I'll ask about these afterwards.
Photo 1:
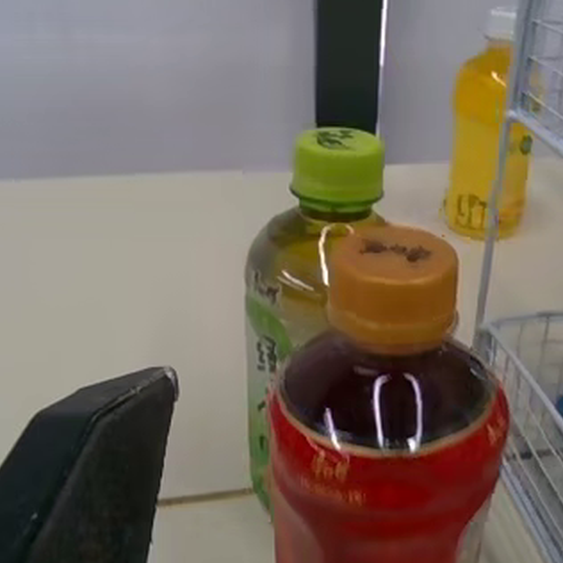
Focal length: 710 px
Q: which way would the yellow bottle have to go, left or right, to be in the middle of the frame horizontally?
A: left
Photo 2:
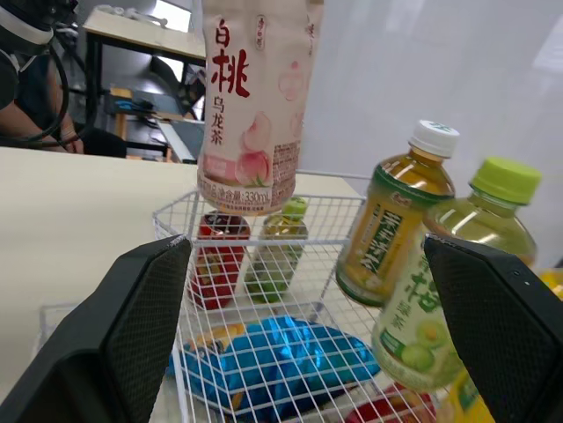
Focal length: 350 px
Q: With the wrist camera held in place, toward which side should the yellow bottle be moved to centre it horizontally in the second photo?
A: left
